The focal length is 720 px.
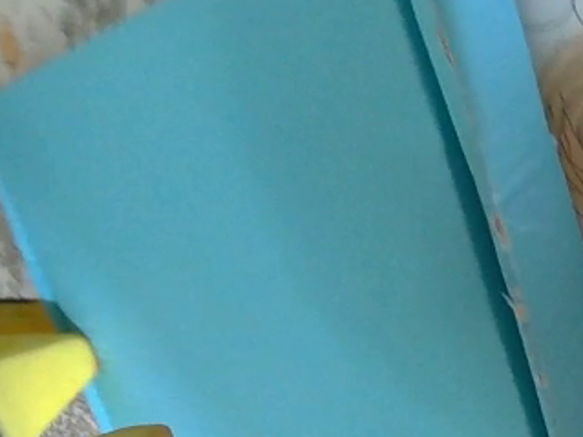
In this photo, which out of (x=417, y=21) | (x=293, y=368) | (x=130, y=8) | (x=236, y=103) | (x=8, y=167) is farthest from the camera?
(x=8, y=167)

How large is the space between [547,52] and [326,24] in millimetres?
41

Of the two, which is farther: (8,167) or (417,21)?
(8,167)

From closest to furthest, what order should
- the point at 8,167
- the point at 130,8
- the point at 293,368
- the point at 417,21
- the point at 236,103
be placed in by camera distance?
the point at 417,21 → the point at 236,103 → the point at 293,368 → the point at 130,8 → the point at 8,167

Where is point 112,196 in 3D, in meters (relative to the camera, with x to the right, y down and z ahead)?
(-0.049, -0.006, 0.205)

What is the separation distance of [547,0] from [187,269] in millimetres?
113

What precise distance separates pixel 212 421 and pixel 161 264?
0.167ft

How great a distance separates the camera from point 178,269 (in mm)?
194

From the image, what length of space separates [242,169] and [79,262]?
0.106 metres

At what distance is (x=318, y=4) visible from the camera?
120 millimetres

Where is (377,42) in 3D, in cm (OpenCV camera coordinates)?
(1.4, -2.8, 11.4)

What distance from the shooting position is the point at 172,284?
20.0 cm

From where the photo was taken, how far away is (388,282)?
0.441ft

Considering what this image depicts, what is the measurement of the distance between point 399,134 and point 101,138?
104mm

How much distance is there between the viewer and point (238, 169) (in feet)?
0.510

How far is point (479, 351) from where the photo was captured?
0.408 feet

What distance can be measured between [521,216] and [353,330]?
4.7cm

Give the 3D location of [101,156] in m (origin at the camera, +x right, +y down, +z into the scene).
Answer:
(-0.051, -0.017, 0.200)

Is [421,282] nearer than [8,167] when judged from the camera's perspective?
Yes

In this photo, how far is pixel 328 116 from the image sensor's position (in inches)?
5.09

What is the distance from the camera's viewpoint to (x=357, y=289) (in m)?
0.142

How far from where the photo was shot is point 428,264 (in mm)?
125

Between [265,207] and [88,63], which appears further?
[88,63]
